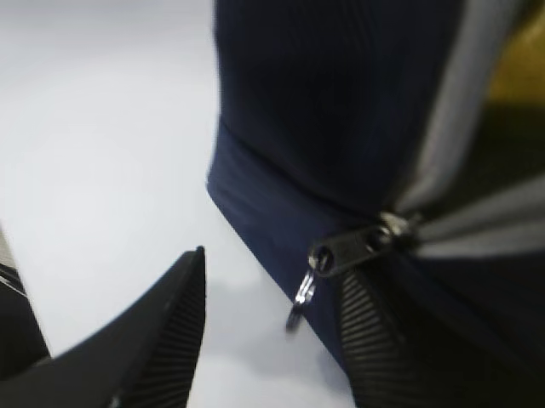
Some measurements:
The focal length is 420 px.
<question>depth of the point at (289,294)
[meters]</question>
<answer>0.171 m</answer>
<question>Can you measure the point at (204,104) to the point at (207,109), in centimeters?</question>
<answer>0.3 cm</answer>
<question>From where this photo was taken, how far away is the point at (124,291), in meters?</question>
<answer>0.172 m</answer>
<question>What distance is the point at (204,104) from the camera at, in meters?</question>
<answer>0.209 m</answer>
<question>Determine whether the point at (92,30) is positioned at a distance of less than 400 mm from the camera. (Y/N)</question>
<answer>Y</answer>
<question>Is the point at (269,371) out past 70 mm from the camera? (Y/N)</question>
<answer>Y</answer>
